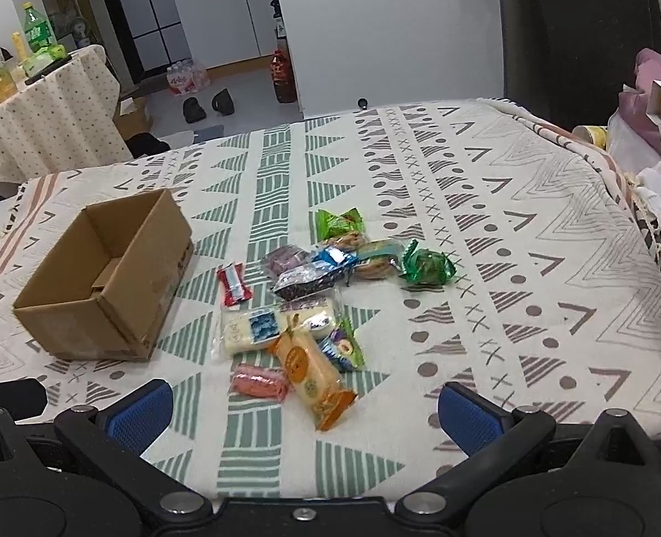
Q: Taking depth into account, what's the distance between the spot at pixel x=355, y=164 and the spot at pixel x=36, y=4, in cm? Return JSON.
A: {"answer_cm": 189.9}
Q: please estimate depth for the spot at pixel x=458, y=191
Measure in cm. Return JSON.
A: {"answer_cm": 54.4}
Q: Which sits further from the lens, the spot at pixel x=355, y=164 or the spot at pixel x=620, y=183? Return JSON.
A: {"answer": "spot at pixel x=355, y=164"}
